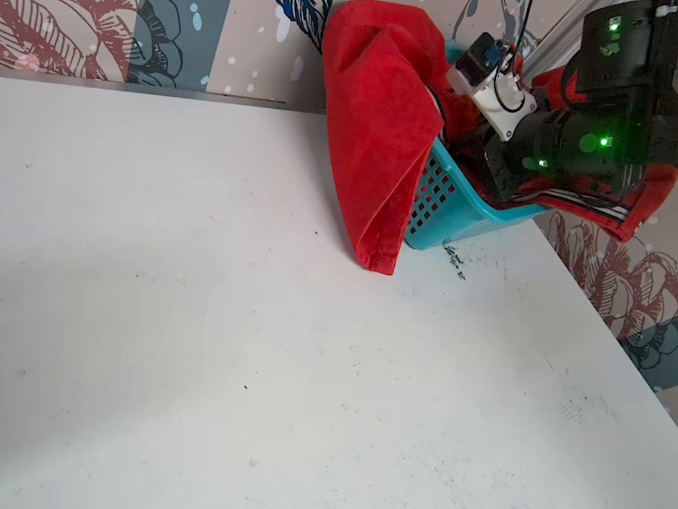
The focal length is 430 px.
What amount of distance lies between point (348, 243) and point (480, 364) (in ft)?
0.600

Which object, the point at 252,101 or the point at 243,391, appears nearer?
the point at 243,391

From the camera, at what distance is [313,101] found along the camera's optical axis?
23.09 inches

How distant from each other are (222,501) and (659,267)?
727mm

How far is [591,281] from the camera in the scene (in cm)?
77.7

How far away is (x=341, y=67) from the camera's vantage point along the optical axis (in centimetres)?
45.6

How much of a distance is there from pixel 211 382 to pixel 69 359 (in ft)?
0.288

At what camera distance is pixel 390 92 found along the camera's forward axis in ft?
1.387

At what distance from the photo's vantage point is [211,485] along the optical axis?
0.795ft

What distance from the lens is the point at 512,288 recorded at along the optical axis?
23.48 inches

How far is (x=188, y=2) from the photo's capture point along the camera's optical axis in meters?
0.399

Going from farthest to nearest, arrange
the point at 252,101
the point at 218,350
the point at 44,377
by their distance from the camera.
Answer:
1. the point at 252,101
2. the point at 218,350
3. the point at 44,377

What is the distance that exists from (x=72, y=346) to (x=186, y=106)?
0.840ft

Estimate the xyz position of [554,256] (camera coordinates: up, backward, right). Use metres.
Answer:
(-0.006, -0.733, 0.334)

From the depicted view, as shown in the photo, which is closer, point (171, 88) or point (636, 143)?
point (636, 143)

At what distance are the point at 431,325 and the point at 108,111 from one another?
355 mm

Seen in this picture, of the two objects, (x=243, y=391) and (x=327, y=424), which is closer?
(x=243, y=391)

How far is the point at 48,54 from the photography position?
354mm

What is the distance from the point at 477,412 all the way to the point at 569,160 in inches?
9.12

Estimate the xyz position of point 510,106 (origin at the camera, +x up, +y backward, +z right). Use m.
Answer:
(0.136, -0.467, 0.166)

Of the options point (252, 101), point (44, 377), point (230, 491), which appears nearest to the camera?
point (44, 377)

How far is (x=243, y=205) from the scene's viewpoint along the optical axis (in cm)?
38.7

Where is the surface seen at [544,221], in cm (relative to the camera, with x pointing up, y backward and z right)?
(5.0, -82.0, 35.4)
